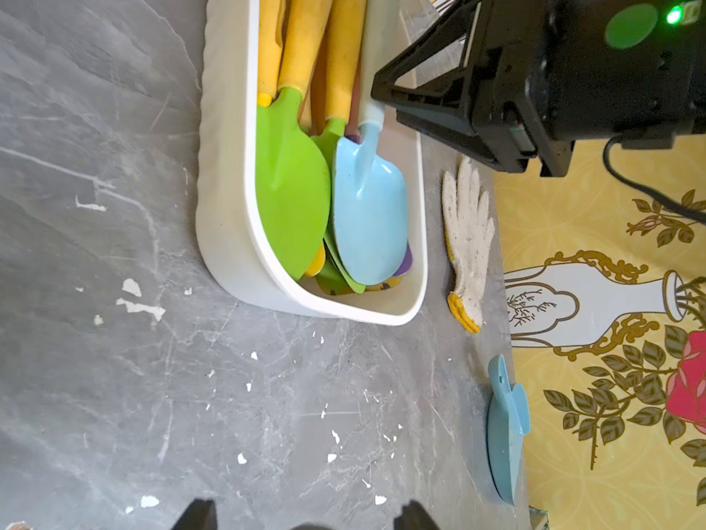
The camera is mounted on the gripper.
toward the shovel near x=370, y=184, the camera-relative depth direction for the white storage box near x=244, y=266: farther
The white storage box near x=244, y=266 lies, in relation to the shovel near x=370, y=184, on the left side of it in the image.
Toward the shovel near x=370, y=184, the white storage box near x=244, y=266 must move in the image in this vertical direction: up.
